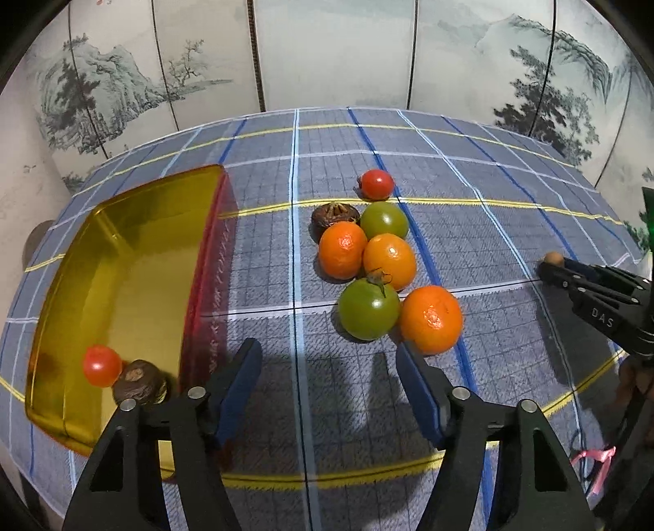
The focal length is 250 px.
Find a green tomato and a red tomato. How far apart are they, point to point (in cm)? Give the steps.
Green tomato: at (368, 314), depth ≈ 13.0 cm
Red tomato: at (375, 183), depth ≈ 21.4 cm
Difference in the image plane ≈ 10.6 cm
Depth difference = 21.4 - 13.0 = 8.4 cm
Distance = √(difference in the image plane² + depth difference²) = √(10.6² + 8.4²) = 13.5 cm
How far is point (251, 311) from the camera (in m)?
0.164
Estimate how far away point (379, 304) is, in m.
0.130
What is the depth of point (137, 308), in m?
0.163
